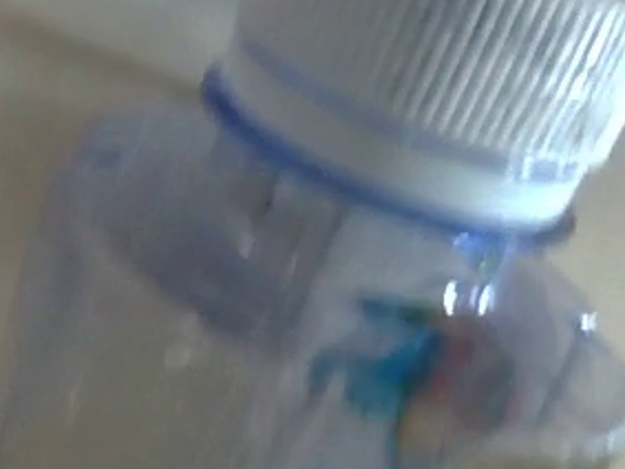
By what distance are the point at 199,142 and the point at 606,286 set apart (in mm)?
53

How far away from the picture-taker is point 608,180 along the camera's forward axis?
0.108 m

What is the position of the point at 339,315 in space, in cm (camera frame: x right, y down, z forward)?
(0.2, 0.8, 9.0)

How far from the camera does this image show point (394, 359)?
9.1 cm

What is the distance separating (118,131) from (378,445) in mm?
48

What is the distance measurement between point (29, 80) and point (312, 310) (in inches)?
1.78

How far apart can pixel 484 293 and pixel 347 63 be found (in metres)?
0.032

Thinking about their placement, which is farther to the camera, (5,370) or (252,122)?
(5,370)

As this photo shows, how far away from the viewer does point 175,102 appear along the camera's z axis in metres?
0.104

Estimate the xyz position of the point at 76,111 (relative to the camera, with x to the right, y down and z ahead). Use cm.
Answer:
(-2.9, -1.5, 10.4)

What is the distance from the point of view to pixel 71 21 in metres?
0.099

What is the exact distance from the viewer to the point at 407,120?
8.1 cm

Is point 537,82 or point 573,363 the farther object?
point 573,363

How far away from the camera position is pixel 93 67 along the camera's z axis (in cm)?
10.2

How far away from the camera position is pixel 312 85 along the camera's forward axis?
0.270 feet

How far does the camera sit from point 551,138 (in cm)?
8.4

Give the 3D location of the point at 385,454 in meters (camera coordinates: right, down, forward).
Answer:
(0.007, 0.022, 0.091)

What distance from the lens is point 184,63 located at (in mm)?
102

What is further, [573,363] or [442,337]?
[573,363]
